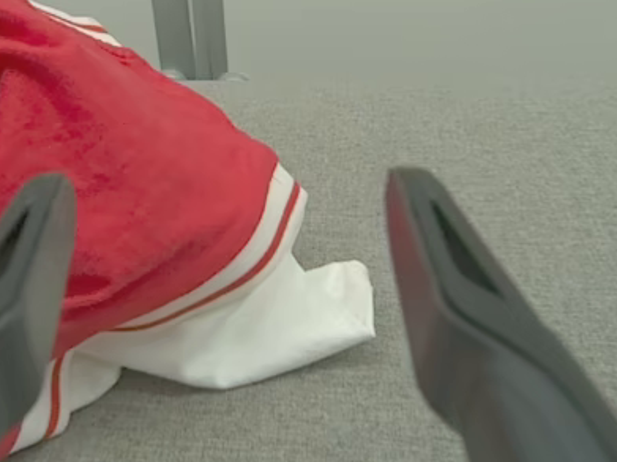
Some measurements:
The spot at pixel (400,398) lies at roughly 10.5 in from the camera.
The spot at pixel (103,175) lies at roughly 8.4 in from the camera.
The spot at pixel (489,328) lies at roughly 3.4 in from the camera.
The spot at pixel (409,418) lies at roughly 10.3 in from the camera.
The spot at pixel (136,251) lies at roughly 8.5 in from the camera.
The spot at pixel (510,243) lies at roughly 13.1 in from the camera.
